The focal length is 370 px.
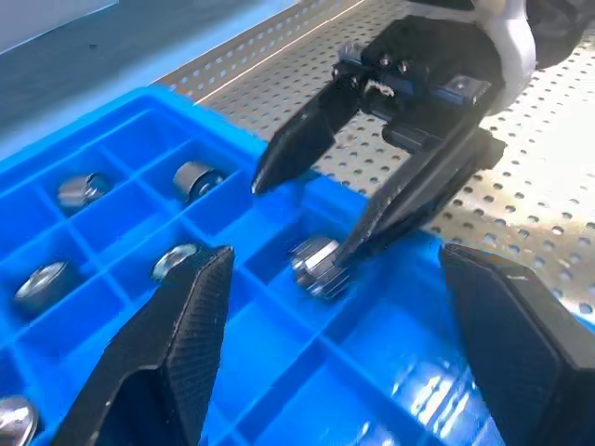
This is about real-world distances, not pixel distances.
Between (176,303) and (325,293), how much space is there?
0.424 feet

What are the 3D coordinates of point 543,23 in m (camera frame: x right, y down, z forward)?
(0.104, -0.086, 0.150)

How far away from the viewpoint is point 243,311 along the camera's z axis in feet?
0.672

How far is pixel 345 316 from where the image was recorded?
17.8cm

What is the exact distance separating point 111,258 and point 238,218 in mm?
88

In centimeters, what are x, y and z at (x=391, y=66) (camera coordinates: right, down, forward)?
(4.0, -6.7, 15.1)

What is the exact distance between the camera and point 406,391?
0.169 meters

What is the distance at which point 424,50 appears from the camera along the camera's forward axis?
14.7 centimetres

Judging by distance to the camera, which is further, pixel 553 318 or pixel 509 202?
pixel 509 202

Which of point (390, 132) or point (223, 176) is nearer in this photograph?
point (390, 132)

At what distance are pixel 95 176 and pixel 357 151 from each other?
202 mm

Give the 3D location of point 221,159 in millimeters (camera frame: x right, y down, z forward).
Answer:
(-51, -46, 247)

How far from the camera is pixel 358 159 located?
0.292m

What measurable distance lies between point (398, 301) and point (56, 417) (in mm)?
169

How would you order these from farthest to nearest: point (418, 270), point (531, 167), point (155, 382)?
point (531, 167), point (418, 270), point (155, 382)

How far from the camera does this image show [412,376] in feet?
0.566

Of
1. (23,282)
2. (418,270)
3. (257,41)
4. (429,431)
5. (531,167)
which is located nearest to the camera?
(429,431)

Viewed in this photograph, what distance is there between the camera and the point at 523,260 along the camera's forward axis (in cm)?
21.7

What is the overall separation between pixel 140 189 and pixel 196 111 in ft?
0.218

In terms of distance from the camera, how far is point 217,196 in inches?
9.11

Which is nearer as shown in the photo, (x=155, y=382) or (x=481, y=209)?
(x=155, y=382)

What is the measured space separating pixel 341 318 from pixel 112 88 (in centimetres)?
41.2

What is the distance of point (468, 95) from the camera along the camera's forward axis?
136 mm
